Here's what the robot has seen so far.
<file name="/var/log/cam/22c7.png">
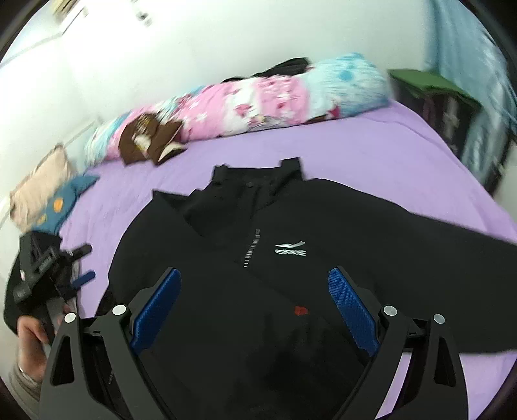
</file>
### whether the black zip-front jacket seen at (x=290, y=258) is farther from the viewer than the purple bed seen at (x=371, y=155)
No

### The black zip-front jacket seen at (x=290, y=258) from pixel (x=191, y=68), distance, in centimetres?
Close to 124.1 centimeters.

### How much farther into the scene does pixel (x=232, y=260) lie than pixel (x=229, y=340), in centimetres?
11.5 centimeters more distance.

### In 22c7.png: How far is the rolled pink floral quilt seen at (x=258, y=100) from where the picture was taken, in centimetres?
About 71.1 centimeters.

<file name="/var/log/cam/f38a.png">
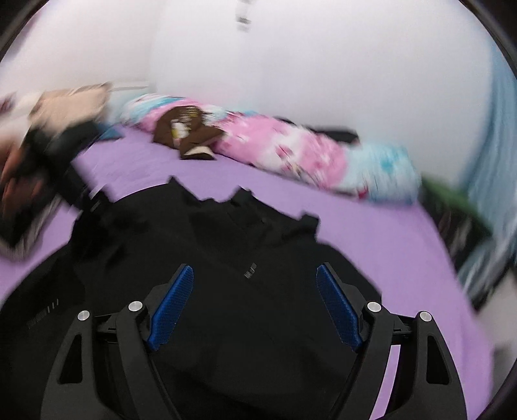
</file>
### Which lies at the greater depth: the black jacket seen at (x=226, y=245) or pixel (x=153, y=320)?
The black jacket seen at (x=226, y=245) is the farther one.

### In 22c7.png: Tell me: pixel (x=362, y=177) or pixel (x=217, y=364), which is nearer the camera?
Pixel (x=217, y=364) is closest.

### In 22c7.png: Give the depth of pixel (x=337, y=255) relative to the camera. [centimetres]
It's 29.3 centimeters away.

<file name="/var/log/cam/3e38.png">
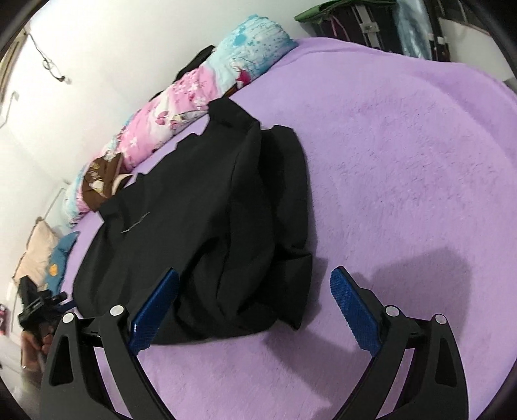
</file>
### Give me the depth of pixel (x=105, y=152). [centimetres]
Approximately 91.8 centimeters.

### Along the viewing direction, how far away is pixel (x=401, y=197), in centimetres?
13.6 centimeters.

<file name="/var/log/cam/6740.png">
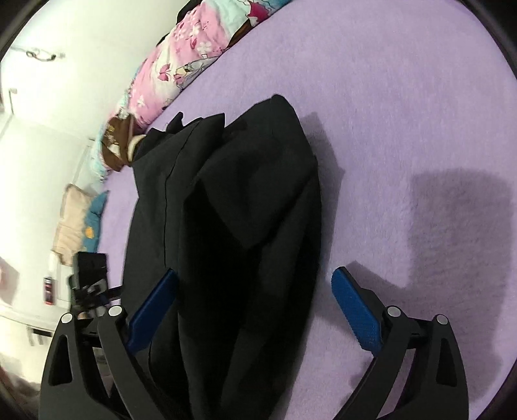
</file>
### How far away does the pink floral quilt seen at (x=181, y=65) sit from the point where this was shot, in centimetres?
It's roughly 45.8 centimeters from the lens.

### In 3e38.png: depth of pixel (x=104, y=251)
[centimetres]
I'd estimate 37.1 centimeters.

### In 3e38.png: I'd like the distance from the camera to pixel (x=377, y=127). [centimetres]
Roughly 18.6 centimeters from the viewpoint.

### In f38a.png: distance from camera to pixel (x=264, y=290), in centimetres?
It's about 32.3 centimeters away.

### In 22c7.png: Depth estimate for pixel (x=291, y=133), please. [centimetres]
Roughly 67.2 centimeters from the viewpoint.

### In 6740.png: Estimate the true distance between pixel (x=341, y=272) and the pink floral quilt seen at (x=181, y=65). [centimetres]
approx 68.0 centimeters

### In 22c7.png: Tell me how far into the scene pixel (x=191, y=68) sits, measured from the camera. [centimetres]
I'd estimate 92.8 centimeters.

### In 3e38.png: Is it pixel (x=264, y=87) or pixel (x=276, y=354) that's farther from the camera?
Pixel (x=264, y=87), I'd say.

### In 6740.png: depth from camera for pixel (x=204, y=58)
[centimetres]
Estimated at 43.6 centimeters.

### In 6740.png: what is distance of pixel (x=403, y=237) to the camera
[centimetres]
Looks like 8.4 centimeters.

